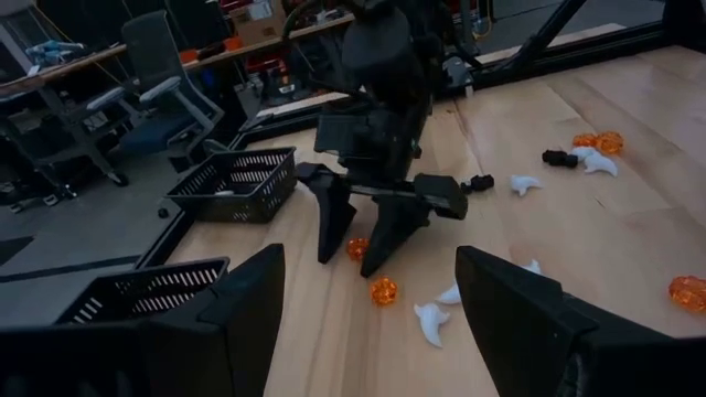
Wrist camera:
(1) How far does the hand need to go straight ahead to be even with the tiny orange pumpkin trinket at x=383, y=288 (cm)? A rough figure will do.
Solution: 16
(2) Vertically, in the tool's frame, how far is it from the tool tip's line to the tiny orange pumpkin trinket at x=383, y=288 (cm)? A rough figure will do. Count down as positive.
Solution: 12
